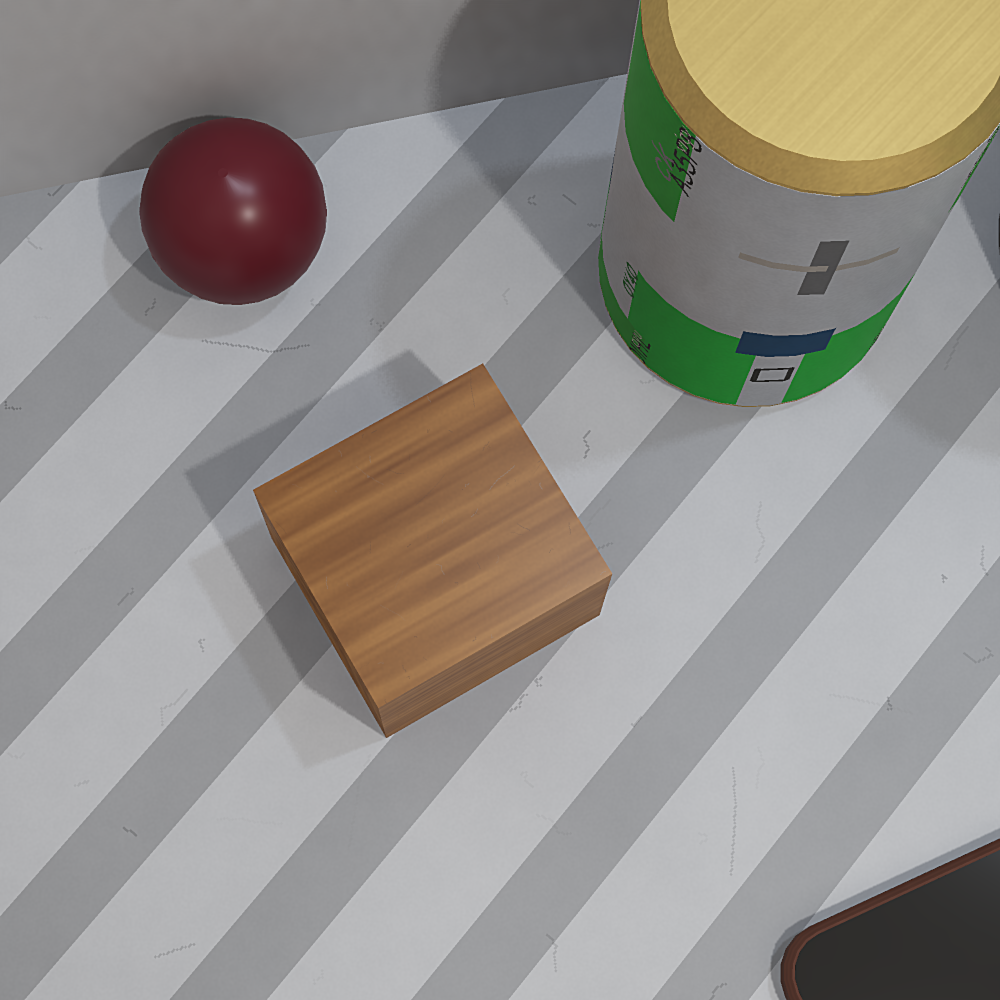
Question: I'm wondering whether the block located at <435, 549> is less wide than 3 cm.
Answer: No

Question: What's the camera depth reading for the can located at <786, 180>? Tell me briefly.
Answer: Estimated at 33.0 cm.

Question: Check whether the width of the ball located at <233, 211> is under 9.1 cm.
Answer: Yes

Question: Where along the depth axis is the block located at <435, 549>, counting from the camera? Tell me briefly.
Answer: Somewhere near 39.4 cm.

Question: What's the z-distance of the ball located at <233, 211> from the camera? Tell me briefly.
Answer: Its depth is about 41.3 cm.

